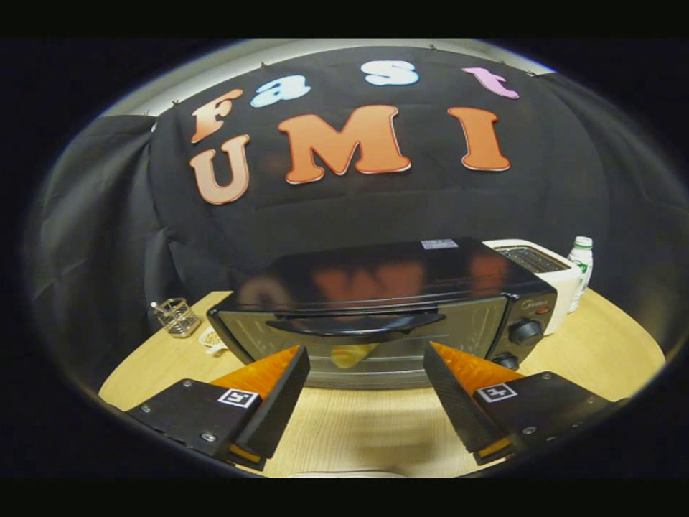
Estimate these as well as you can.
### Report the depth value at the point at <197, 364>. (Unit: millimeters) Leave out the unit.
407

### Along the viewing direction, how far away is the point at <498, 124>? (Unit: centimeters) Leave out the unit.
52.3

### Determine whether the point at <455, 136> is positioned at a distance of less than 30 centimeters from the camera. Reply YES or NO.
NO.

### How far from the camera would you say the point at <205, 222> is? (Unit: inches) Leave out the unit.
34.8

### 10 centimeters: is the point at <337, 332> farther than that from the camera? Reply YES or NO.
YES.

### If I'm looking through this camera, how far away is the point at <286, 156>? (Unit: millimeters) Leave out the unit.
708

